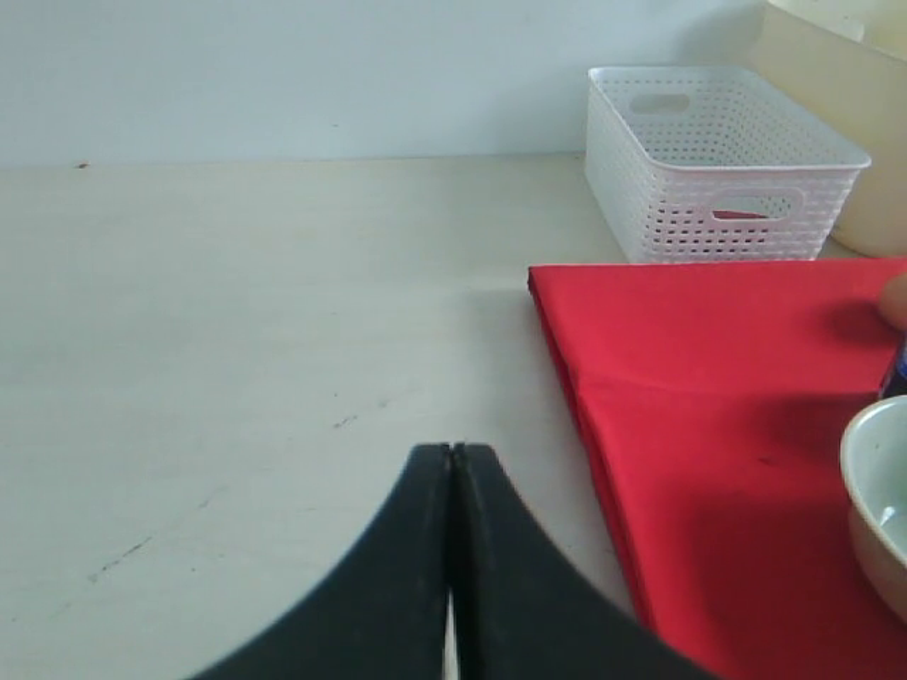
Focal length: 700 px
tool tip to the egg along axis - 30.0cm.
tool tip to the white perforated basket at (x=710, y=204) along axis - 35.5cm.
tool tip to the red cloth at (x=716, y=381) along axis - 25.1cm.
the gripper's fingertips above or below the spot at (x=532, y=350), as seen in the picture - Below.
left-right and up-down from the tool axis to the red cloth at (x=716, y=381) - 14.6cm right and 10.3cm down.
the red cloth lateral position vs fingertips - 14.6cm right.
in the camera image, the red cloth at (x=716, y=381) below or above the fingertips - Above.
